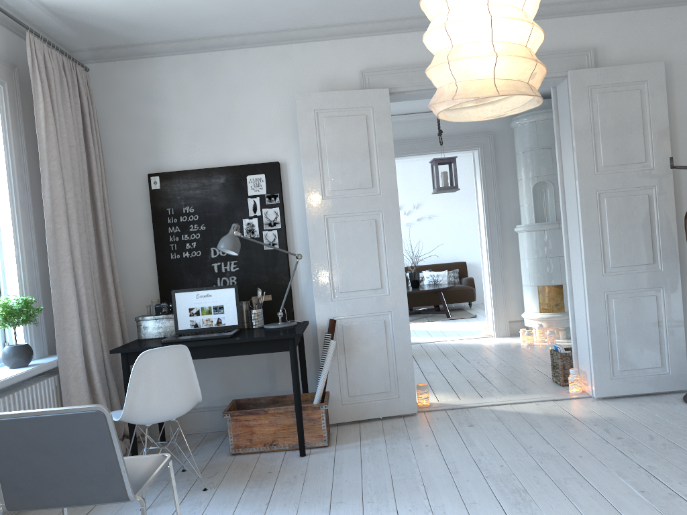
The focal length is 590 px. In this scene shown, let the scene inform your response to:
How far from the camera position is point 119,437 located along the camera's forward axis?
396cm

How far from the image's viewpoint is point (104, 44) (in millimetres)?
4161

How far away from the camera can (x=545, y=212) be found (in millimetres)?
6859

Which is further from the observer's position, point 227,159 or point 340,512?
point 227,159

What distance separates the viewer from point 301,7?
3.84 meters

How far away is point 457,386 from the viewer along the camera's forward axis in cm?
503

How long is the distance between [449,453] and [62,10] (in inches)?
138

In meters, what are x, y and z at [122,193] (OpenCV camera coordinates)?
(-1.61, -0.55, 4.33)

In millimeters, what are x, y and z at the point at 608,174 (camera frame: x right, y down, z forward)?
(1867, -662, 4197)

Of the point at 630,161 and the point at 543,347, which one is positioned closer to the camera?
the point at 630,161

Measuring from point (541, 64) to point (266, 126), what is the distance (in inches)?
116

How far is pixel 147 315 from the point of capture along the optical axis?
407 centimetres

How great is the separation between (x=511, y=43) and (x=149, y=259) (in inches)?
133

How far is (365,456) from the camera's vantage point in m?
3.53

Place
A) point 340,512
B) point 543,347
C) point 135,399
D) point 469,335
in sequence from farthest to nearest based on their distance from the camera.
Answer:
point 469,335 > point 543,347 > point 135,399 > point 340,512

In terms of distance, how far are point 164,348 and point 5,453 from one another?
1091mm

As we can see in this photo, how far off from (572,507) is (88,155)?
3587 millimetres

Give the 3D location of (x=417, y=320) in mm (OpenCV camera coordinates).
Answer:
(1206, 843, 9678)

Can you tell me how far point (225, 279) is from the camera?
4.28 meters

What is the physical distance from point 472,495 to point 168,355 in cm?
167

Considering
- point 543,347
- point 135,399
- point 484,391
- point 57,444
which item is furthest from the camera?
point 543,347

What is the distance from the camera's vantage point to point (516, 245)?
7.32 m

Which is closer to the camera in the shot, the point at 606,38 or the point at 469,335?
the point at 606,38
